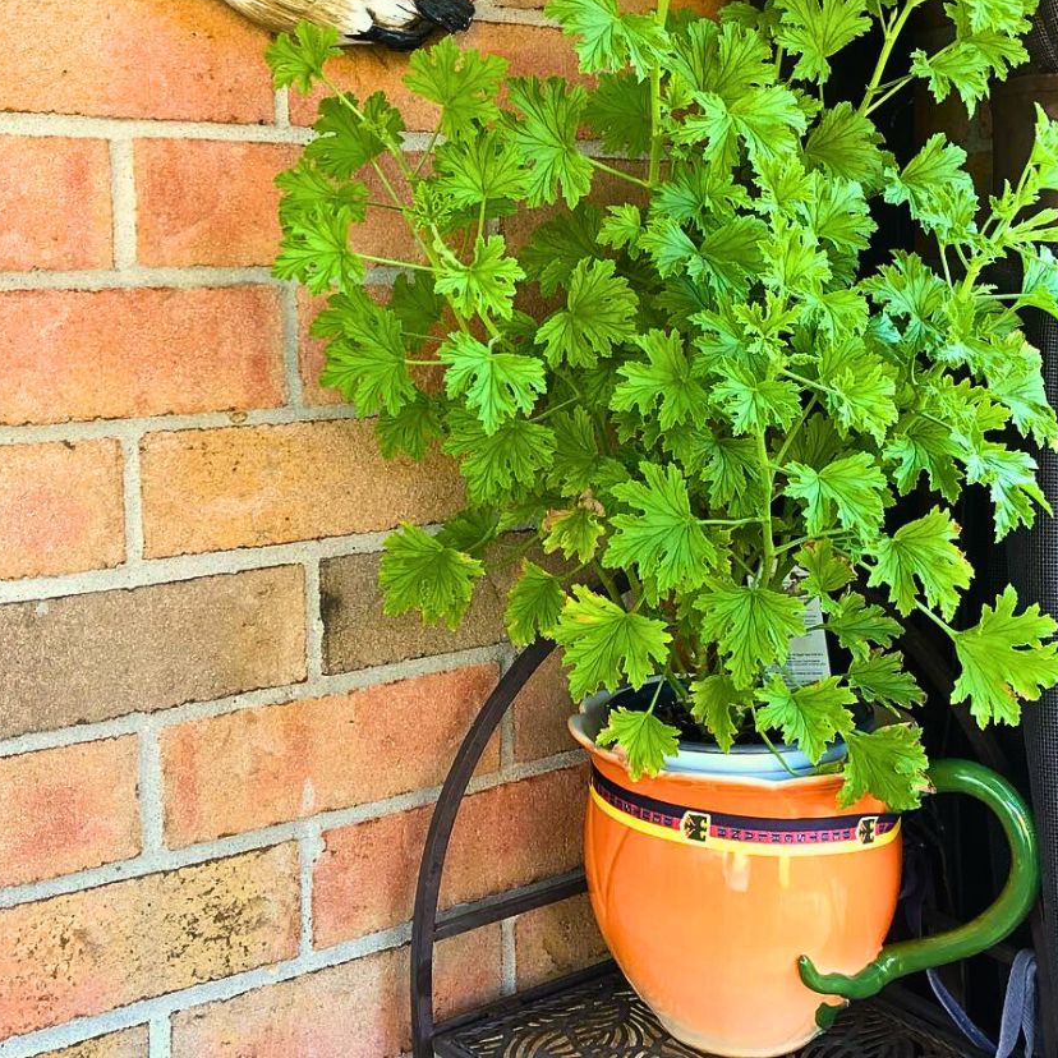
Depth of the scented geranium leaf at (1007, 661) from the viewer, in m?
roughly 0.952 metres
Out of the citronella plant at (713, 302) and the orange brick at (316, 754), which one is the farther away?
the orange brick
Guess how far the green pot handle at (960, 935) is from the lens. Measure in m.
roughly 1.027 metres
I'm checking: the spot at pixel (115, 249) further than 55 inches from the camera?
no
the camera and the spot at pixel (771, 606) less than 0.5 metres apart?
no
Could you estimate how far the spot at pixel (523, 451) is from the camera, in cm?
roughly 97.3 centimetres
